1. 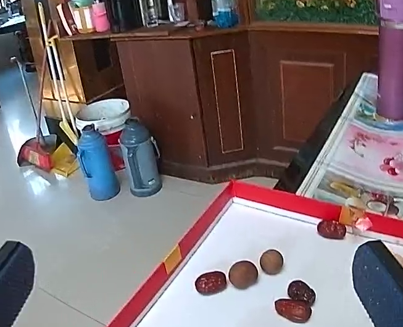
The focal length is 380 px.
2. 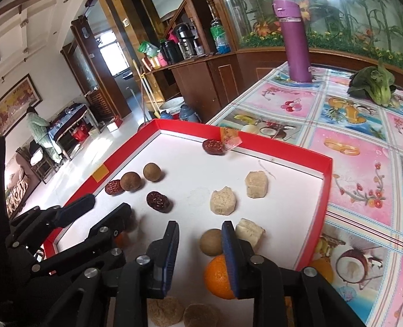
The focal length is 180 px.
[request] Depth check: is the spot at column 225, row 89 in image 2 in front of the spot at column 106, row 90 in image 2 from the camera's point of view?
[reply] yes
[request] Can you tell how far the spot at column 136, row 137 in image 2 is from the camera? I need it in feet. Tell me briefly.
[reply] About 0.9 feet.
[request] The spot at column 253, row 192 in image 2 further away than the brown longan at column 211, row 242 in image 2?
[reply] yes
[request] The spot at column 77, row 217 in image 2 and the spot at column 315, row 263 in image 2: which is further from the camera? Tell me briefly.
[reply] I think the spot at column 77, row 217 in image 2.
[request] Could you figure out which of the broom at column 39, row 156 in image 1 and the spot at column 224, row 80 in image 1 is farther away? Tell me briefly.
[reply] The broom at column 39, row 156 in image 1.
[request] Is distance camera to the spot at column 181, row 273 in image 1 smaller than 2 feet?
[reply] yes
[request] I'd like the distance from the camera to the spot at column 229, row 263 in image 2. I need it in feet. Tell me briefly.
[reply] About 0.3 feet.
